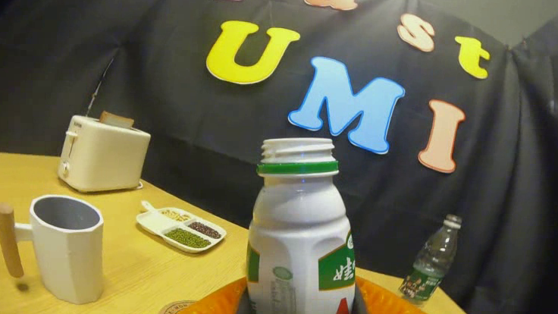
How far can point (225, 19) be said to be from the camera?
775 millimetres

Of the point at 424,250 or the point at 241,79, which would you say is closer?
the point at 424,250

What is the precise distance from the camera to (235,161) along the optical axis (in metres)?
0.736

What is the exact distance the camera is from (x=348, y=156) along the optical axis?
2.332ft

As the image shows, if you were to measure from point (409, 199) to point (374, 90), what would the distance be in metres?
0.407

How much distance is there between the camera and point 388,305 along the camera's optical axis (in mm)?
89

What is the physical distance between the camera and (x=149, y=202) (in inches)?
21.06

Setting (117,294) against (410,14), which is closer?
(117,294)

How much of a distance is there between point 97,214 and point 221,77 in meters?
0.677

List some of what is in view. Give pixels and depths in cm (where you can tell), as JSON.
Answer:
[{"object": "white juice bottle", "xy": [299, 255], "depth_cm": 9.2}, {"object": "small round coaster", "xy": [174, 309]}, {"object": "white cup", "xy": [68, 247]}, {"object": "clear plastic bottle", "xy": [432, 262]}, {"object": "wooden table", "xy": [140, 277], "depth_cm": 22.8}, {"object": "cream toaster", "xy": [104, 152], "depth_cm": 43.3}]

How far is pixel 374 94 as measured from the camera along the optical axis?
713 millimetres

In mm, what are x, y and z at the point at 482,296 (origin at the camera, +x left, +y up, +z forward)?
(-686, -527, 492)

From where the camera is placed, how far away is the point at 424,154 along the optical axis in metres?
0.689

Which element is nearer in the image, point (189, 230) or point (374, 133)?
point (189, 230)

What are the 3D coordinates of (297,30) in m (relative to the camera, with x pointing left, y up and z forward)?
(-0.051, 0.500, 0.750)

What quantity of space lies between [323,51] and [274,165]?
765 millimetres

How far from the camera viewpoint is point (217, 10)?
30.74 inches

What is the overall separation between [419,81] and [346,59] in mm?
259
